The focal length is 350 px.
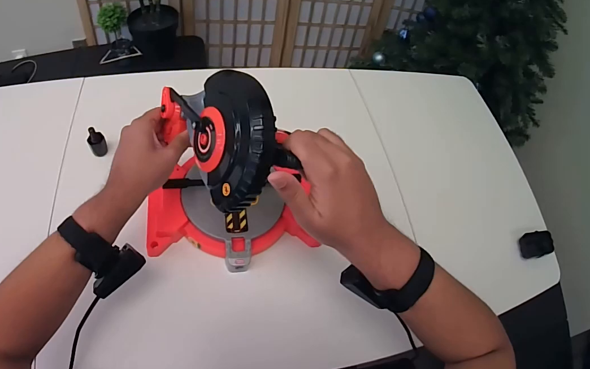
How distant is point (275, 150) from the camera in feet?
0.984

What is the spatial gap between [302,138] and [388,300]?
0.634 ft

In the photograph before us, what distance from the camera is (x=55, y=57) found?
1013 millimetres

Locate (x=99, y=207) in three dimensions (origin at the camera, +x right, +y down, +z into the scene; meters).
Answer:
(-0.194, 0.027, 0.308)

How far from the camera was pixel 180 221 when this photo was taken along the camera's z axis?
1.513 ft

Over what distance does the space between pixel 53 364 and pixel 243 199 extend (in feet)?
1.194

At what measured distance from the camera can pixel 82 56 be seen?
1.041m

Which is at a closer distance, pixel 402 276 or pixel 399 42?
pixel 402 276

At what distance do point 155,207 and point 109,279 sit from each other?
0.156 m

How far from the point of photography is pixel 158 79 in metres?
0.664

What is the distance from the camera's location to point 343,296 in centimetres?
50.5

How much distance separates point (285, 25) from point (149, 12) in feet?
1.742

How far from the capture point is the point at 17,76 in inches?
35.75

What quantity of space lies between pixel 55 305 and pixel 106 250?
82mm

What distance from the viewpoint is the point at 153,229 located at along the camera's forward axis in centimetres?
45.5

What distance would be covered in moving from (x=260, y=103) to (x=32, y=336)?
1.042 feet

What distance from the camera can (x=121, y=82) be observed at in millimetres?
629

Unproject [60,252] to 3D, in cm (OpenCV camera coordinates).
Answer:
(-22.3, 7.2, 27.7)

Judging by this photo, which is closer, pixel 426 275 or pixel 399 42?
pixel 426 275

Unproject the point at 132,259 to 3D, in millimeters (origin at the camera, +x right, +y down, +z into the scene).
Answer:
(-180, 89, 356)
